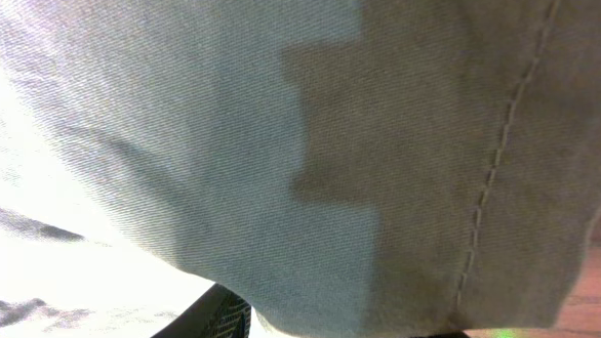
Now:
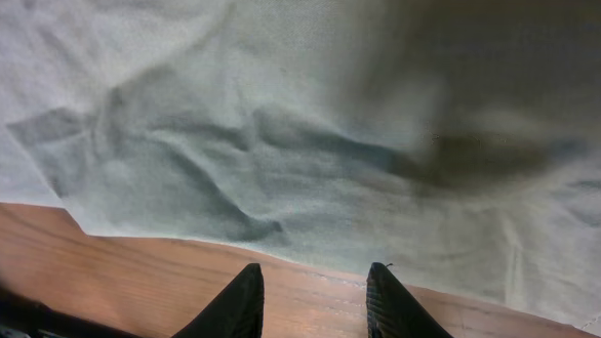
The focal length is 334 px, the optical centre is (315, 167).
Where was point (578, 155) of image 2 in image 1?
out of view
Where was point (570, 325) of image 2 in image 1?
out of view
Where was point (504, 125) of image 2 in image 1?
out of view
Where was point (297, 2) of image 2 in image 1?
out of view
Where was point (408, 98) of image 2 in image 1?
out of view
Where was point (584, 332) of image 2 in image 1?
out of view
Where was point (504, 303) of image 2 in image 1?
out of view
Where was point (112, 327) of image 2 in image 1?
out of view
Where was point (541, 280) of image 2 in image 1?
out of view
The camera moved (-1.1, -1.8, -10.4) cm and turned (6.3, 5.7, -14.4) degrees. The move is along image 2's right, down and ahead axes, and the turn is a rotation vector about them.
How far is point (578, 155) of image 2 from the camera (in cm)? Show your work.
Same point in image 1: out of view, so can't triangulate
Depth by eye ≈ 12.2 cm
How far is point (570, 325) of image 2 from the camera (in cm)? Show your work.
Same point in image 1: out of view, so can't triangulate
Depth by eye ≈ 15.9 cm
